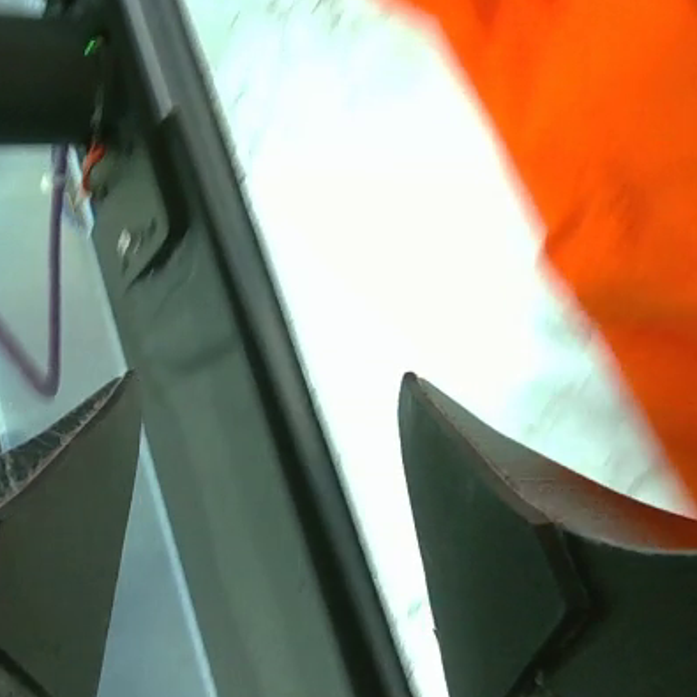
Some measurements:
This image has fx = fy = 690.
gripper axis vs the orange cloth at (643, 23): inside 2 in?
no
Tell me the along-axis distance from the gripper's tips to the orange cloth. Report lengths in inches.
1.3 in
